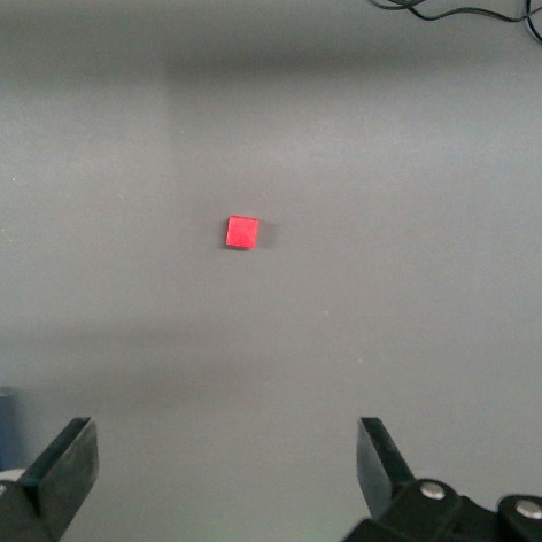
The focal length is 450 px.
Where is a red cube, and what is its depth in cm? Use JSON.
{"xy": [242, 229], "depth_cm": 56.5}
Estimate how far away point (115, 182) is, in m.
0.59
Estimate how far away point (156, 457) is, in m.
0.66
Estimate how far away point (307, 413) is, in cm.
64.5
